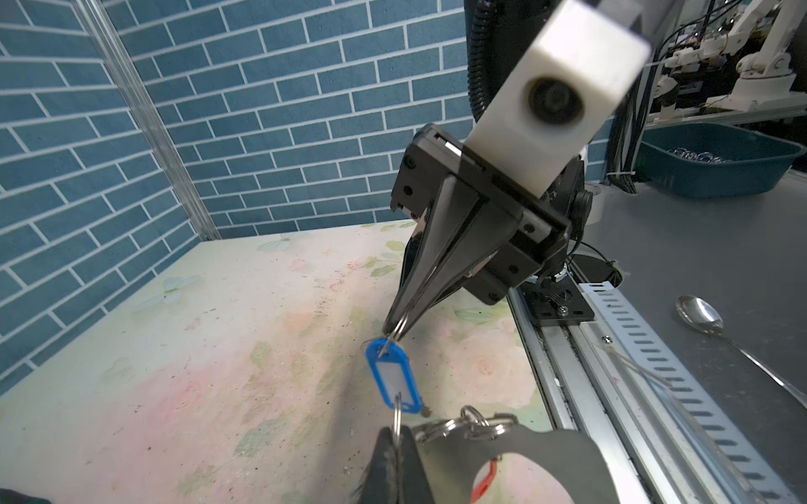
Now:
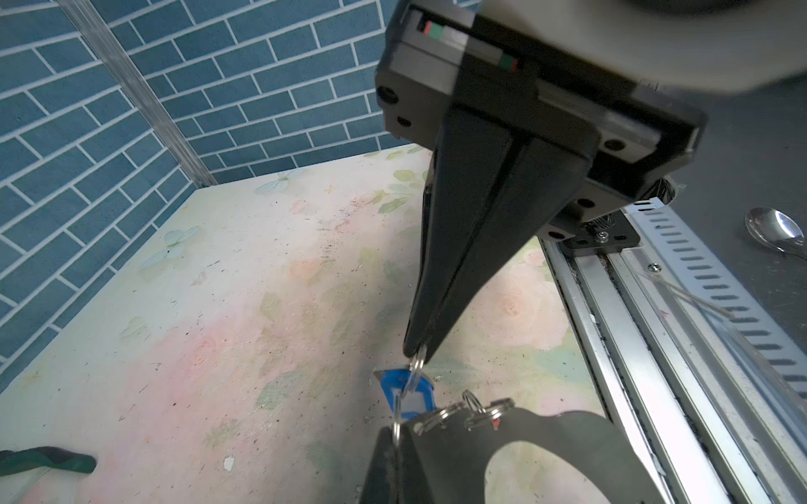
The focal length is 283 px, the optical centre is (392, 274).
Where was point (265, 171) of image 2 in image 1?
[269, 231]
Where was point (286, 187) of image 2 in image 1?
[287, 246]
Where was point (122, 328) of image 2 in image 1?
[105, 368]
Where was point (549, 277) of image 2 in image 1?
[519, 343]
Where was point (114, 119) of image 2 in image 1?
[140, 177]
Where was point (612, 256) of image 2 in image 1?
[572, 328]
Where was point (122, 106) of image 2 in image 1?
[149, 166]
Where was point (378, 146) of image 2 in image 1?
[374, 219]
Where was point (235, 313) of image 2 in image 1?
[224, 359]
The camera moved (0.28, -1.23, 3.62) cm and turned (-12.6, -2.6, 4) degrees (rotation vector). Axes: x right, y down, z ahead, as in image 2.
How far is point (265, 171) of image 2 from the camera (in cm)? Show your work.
Match in image 1: (269, 231)
Lens distortion: small
Without the rotation = (269, 231) rotated by (12.6, 2.6, -4) degrees = (273, 174)
Disparity in x = 273 − 265 = 8 px, too small to triangulate
Estimated depth ≈ 72.9 cm
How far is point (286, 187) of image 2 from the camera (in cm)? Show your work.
Match in image 1: (287, 246)
Lens distortion: small
Without the rotation = (287, 246) rotated by (12.6, 2.6, -4) degrees = (293, 189)
Disparity in x = 293 − 286 = 7 px, too small to triangulate
Estimated depth ≈ 59.0 cm
